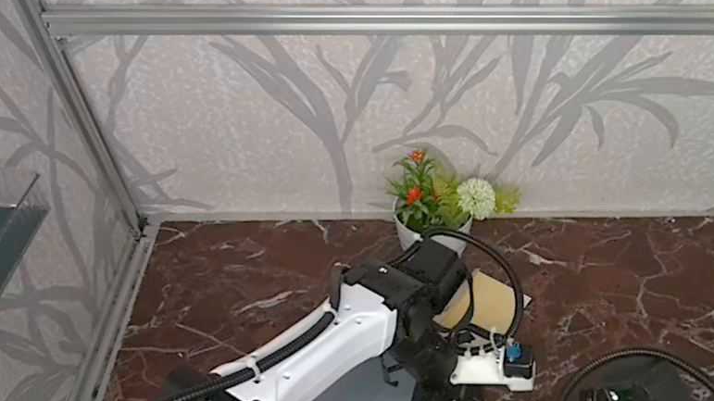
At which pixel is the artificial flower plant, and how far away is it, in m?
(422, 192), 1.044 m
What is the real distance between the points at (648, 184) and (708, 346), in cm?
32.5
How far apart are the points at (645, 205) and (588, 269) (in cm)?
20.7
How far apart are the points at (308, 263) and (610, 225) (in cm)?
53.8
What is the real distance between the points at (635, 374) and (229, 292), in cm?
73.2
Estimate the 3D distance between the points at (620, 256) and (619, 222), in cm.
7.7
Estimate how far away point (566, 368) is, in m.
1.032
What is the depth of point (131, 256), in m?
1.236
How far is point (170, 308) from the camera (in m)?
1.108
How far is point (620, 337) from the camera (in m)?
1.070
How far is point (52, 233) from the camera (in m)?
1.027
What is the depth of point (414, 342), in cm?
69.3
